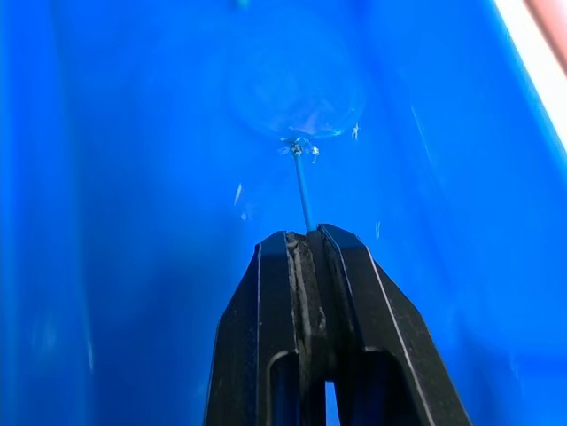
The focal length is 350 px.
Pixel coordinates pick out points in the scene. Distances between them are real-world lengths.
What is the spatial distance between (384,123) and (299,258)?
11.9 cm

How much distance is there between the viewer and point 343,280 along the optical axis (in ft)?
0.218

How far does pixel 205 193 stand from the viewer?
136 mm

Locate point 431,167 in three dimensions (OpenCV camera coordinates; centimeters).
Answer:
(7.1, -2.1, 16.6)

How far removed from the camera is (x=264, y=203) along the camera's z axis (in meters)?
0.141

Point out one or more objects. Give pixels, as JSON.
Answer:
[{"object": "net", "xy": [296, 89]}]

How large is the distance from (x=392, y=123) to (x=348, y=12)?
0.066 metres

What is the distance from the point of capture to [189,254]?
4.97 inches

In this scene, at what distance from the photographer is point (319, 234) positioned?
84 millimetres

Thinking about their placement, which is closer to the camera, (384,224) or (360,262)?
(360,262)

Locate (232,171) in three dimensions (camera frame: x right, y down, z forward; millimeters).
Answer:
(-21, -16, 142)

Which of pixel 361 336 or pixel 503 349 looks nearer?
pixel 361 336

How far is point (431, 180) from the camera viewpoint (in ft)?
0.552

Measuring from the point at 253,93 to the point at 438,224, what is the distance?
0.347 feet

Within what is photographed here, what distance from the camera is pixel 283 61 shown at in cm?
16.2

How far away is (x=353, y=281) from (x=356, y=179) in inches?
4.00

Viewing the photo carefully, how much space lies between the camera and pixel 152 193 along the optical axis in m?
0.130
